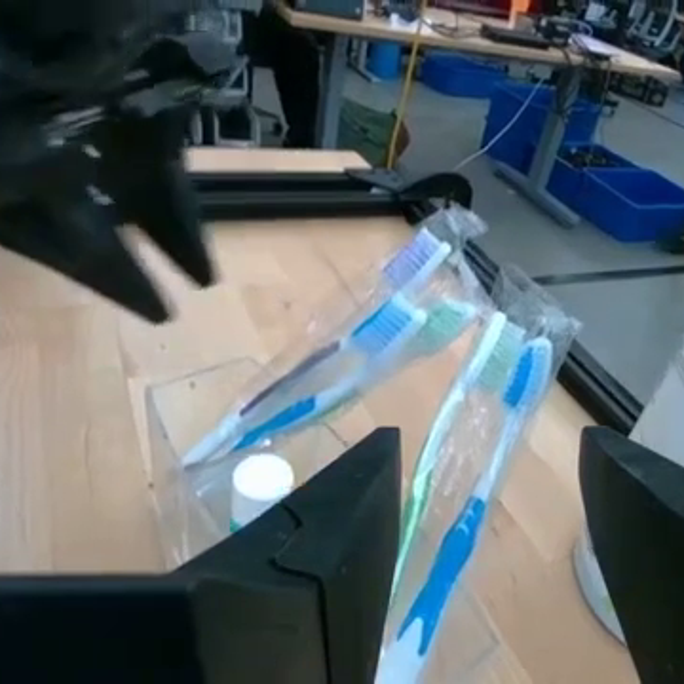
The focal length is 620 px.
The lateral shift required before the jaws line up with the toothbrush at (534, 354) is 0.027 m to the right.
Counting only the direction the gripper points, the toothbrush at (534, 354) is ahead of the jaw tips by 0.110 m.
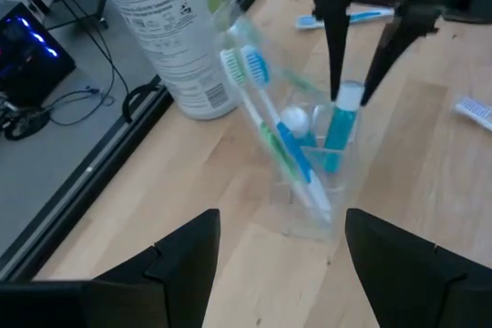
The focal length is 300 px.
The lateral shift required before the jaws line up with the toothbrush at (256, 65) is 0.009 m to the left.
Counting only the direction the gripper points, the white cap at (352, 90) is ahead of the jaw tips by 0.159 m.
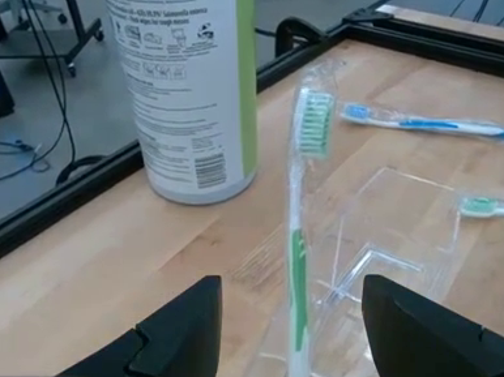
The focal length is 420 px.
The lateral shift required before the jaws line up with the green toothbrush at (481, 206) is 0.191 m to the right.
Counting only the direction the gripper points, the green toothbrush at (481, 206) is ahead of the jaw tips by 0.254 m.
